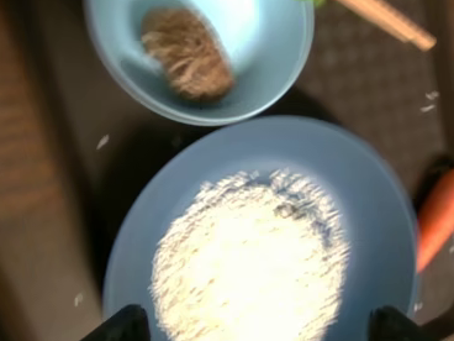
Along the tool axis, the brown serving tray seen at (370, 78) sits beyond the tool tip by 24.1 cm.
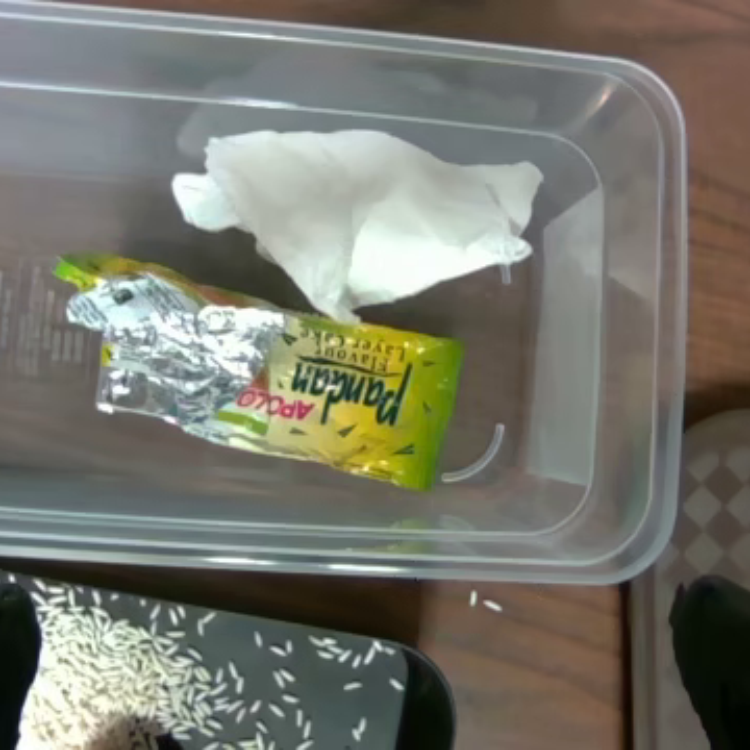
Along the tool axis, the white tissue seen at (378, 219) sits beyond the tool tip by 13.7 cm.
